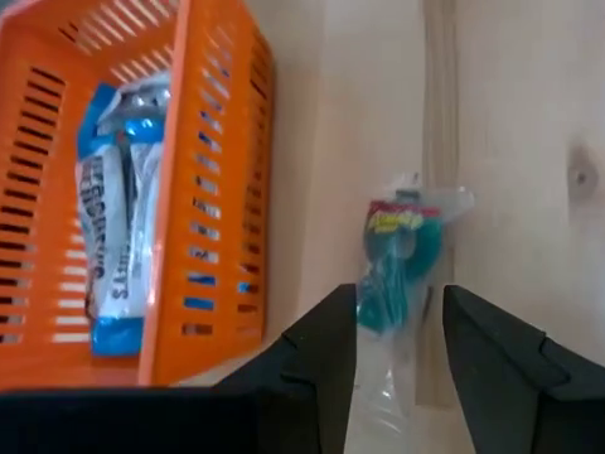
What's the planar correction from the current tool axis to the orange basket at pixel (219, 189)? left by 5.6 centimeters; up by 2.3 centimeters
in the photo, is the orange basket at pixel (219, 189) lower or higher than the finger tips higher
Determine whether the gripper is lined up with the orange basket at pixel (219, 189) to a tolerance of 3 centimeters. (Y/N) N
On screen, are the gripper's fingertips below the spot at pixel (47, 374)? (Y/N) N
